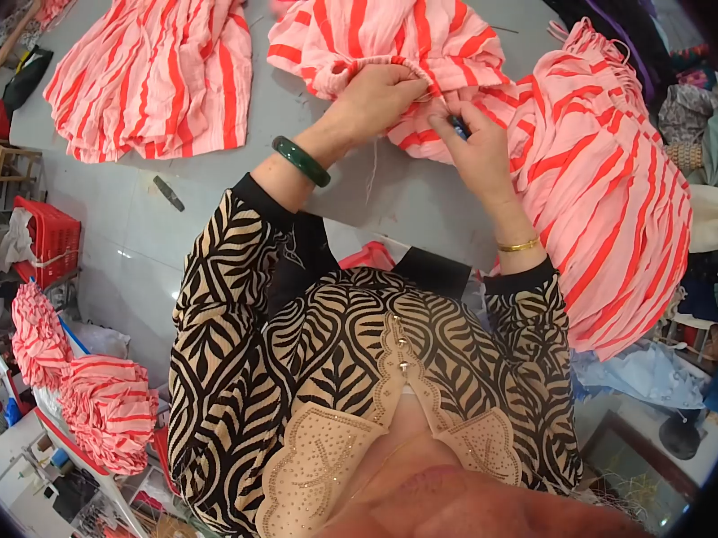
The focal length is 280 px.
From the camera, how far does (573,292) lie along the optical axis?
1.045 feet

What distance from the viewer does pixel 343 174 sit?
1.077 feet

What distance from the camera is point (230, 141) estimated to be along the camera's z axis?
11.76 inches

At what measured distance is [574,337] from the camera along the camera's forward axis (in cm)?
34.2

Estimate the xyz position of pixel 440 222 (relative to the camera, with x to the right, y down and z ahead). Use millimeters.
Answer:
(106, -60, 344)

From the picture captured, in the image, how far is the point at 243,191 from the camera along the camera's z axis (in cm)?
22.2

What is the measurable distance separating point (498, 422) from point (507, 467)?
41mm

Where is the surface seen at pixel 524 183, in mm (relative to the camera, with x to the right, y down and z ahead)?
(225, -113, 312)

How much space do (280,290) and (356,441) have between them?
1.241ft

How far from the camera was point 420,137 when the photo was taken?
283mm

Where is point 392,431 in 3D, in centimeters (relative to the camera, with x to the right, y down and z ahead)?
(2.5, 11.7, 17.2)

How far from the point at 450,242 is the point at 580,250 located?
196mm

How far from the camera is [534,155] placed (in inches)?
11.73

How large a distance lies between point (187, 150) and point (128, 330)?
1.442 m

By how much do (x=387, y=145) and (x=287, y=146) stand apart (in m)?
0.141

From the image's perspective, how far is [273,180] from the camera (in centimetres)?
22.0

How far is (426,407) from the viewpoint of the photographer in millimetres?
186

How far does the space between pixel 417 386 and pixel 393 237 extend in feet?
0.627
